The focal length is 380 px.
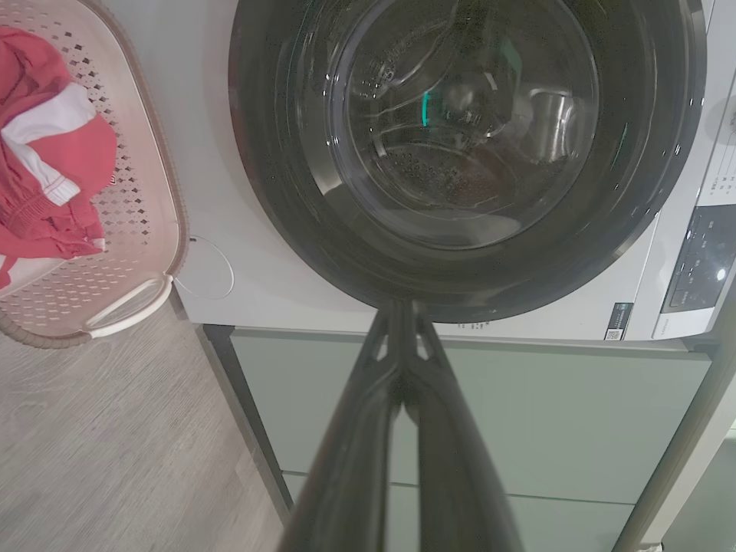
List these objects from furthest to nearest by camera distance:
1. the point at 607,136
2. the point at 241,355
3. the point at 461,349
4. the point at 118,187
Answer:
the point at 241,355 → the point at 461,349 → the point at 118,187 → the point at 607,136

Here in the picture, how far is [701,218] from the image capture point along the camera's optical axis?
0.422m

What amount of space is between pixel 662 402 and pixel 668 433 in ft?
0.289

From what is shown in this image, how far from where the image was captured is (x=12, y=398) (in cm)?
46.0

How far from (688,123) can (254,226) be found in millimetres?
542

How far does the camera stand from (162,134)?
18.42 inches

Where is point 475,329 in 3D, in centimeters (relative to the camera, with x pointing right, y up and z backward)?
(16.7, -8.2, -56.5)

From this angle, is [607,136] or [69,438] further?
[69,438]

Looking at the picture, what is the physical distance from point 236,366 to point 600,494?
807 mm

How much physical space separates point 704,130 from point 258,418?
90.3cm

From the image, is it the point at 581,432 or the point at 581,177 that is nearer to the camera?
the point at 581,177

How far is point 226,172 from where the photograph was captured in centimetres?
54.0

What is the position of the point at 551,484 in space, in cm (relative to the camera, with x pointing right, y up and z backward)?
(39.0, -44.7, -73.5)

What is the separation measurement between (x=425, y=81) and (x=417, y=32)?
52 mm

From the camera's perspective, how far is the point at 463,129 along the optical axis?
469 mm

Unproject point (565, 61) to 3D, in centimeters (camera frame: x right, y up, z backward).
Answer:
(21.3, 23.4, -38.7)

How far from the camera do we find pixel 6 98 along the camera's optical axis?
0.384 metres

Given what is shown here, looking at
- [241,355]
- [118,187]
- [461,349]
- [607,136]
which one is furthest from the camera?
[241,355]

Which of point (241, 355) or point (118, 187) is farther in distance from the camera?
point (241, 355)

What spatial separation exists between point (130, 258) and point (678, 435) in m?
0.936

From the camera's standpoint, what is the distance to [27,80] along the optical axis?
1.324 ft

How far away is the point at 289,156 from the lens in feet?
1.534

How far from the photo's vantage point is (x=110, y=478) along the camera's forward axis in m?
0.579
